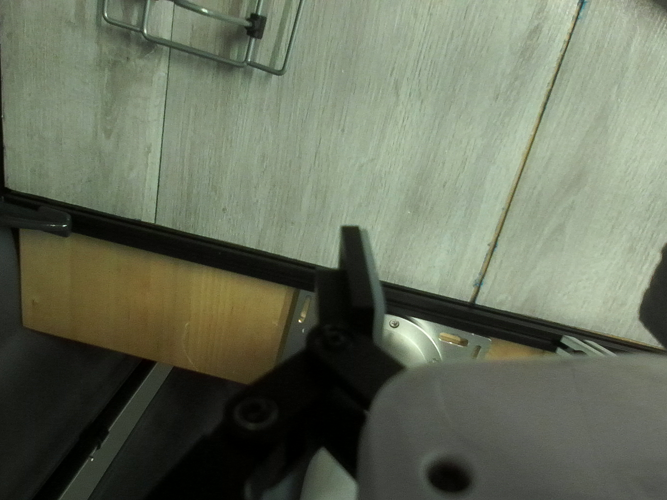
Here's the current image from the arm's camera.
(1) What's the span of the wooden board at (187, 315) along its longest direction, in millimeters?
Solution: 284
